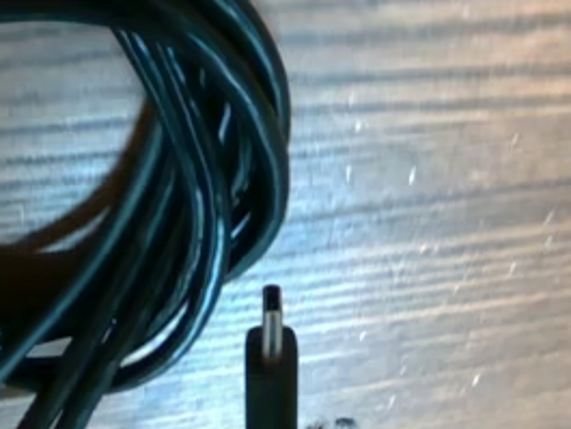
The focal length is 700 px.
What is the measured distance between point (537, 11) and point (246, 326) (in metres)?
0.08

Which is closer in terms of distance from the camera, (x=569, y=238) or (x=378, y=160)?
(x=378, y=160)

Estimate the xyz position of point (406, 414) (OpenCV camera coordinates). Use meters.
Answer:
(0.031, 0.052, 0.180)

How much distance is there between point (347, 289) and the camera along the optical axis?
0.490ft

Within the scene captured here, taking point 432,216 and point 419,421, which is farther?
point 419,421

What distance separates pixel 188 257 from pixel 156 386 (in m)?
0.05

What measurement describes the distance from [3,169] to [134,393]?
63mm

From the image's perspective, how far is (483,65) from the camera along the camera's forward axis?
0.12 metres

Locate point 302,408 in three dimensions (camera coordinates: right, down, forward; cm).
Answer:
(0.4, 4.8, 17.0)

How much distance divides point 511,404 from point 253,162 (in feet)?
0.37

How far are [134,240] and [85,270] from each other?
11mm

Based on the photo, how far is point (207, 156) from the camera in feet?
0.37

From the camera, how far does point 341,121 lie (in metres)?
0.12

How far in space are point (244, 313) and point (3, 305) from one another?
48 mm

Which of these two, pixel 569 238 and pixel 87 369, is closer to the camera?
pixel 87 369

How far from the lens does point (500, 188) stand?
0.462 feet

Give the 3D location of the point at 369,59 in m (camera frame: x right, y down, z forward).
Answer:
(0.014, -0.026, 0.118)

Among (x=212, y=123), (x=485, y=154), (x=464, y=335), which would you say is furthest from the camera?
(x=464, y=335)

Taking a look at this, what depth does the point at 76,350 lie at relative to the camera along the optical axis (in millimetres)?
129

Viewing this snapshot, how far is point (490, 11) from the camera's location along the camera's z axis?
0.12m

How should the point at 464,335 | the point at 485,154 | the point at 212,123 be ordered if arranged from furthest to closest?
1. the point at 464,335
2. the point at 485,154
3. the point at 212,123

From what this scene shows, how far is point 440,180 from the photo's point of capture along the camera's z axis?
0.14m

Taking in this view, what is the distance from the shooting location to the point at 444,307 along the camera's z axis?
0.16 m
